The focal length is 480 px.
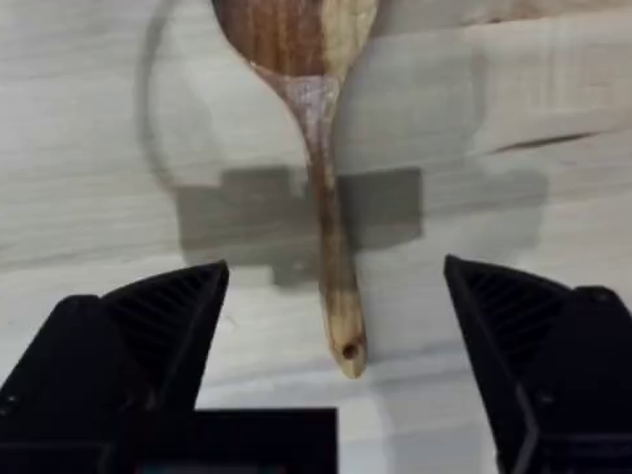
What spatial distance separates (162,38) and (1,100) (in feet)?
0.257

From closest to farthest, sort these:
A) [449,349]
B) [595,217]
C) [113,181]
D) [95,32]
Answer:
1. [95,32]
2. [113,181]
3. [595,217]
4. [449,349]

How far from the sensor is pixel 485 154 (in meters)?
0.240

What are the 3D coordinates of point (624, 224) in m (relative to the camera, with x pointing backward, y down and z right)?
(-0.259, -0.007, 0.169)

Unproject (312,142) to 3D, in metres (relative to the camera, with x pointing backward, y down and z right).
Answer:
(-0.232, -0.045, -0.001)

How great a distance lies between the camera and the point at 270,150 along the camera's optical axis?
23.4cm

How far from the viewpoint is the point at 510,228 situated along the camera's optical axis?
256mm

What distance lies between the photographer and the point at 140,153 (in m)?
0.231

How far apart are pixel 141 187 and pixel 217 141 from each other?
4.5cm

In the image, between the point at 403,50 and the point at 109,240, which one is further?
the point at 109,240

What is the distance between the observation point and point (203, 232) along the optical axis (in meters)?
0.249

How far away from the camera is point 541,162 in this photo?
0.796 feet

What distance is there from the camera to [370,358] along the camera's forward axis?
0.939 ft

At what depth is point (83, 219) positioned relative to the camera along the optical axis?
0.797 ft

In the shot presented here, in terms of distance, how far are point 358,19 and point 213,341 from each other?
0.185 metres

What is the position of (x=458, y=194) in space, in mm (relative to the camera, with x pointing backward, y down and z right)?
(-247, -22, 74)

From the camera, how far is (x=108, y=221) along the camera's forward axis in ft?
0.802

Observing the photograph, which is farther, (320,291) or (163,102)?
(320,291)

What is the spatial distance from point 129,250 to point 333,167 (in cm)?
11.3

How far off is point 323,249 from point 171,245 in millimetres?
78

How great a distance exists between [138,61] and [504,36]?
0.545 feet

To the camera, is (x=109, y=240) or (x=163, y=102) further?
(x=109, y=240)

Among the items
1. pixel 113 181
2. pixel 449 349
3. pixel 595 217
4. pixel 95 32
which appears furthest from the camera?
pixel 449 349
